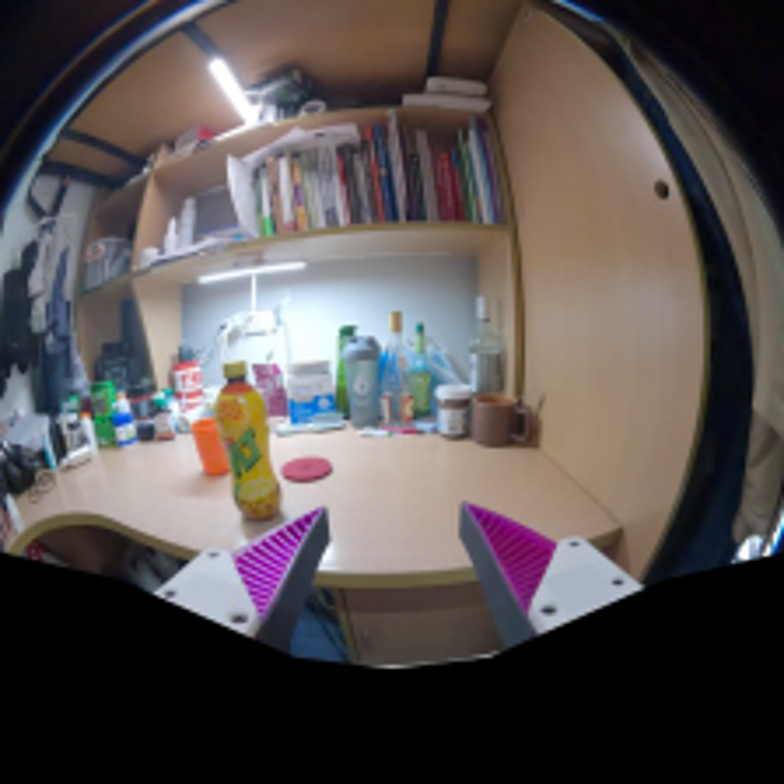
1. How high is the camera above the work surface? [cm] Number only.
23.7
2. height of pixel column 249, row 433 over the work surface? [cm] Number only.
13.1
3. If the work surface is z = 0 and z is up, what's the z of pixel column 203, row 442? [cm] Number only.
6.6
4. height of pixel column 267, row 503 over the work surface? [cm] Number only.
3.2
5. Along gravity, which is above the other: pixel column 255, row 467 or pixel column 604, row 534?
pixel column 255, row 467
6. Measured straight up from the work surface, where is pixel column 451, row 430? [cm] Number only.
1.9
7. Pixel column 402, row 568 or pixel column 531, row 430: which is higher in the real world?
pixel column 531, row 430
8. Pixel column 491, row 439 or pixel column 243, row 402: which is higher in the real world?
pixel column 243, row 402
